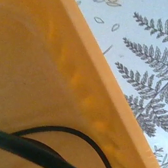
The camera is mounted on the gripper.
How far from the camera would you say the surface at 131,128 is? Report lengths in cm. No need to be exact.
10 centimetres.
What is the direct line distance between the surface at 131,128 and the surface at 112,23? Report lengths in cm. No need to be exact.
10 centimetres.
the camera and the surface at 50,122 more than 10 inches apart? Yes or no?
No.
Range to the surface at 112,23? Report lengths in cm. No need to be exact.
18 centimetres.
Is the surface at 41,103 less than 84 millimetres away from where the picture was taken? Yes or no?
No.
